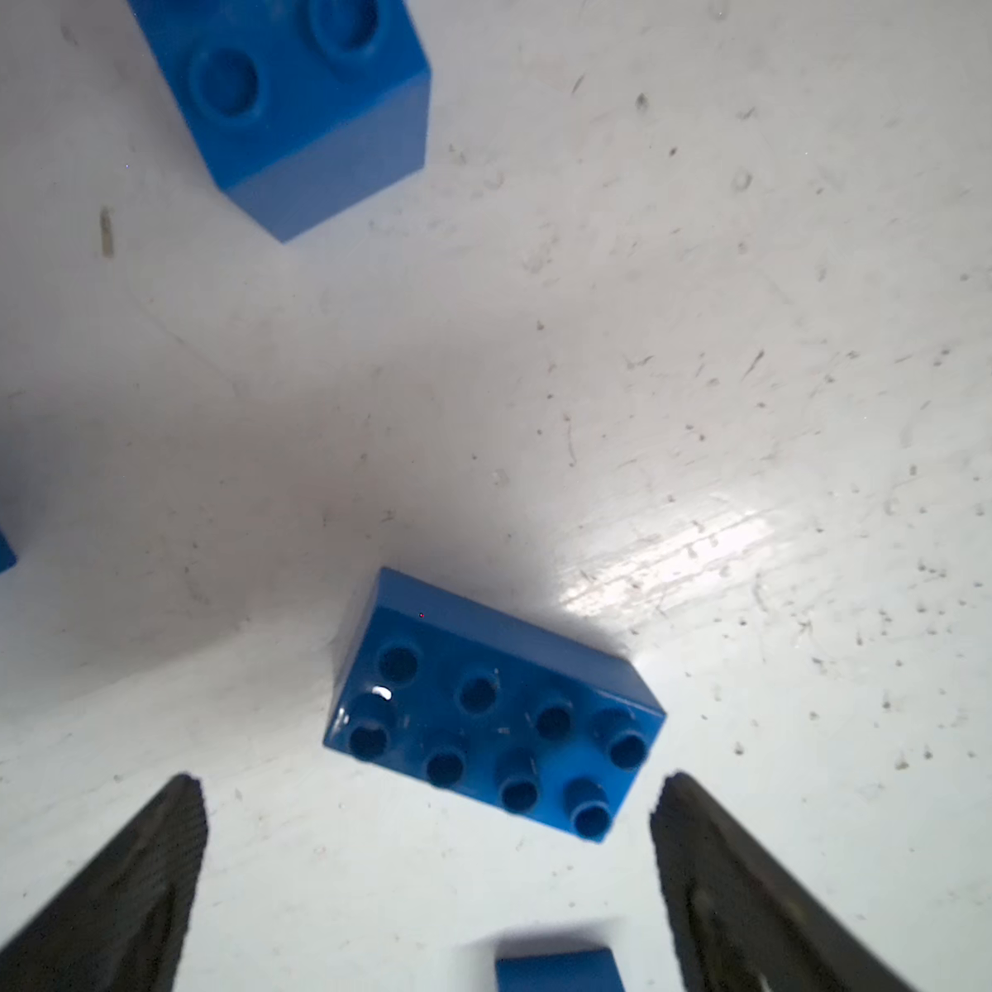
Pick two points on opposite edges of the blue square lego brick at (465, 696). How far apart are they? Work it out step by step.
Physical size ~ 6.2 cm
Edges: (352, 655), (642, 761)
Size in the image = sqrt((642 - 352)**2 + (761 - 655)**2) = 309 px
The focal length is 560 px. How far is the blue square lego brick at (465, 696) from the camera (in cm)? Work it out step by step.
Distance = focal length * physical size / size in the image = 560 * 6.2 / 309 = 11.2 cm
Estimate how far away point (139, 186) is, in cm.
10.7
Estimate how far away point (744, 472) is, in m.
0.121
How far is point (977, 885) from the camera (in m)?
0.147
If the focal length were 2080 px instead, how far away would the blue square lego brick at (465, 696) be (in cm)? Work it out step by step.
Distance = focal length * physical size / size in the image = 2080 * 6.2 / 309 = 41.7 cm
